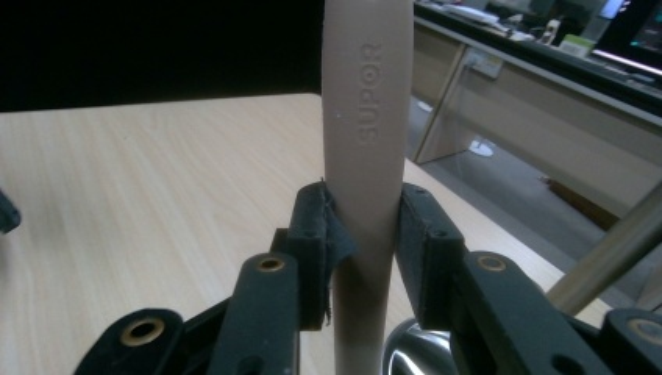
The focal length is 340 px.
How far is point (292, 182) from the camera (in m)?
0.459
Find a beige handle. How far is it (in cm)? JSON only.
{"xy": [369, 27], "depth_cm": 7.8}
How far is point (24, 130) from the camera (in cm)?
41.5
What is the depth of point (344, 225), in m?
0.097
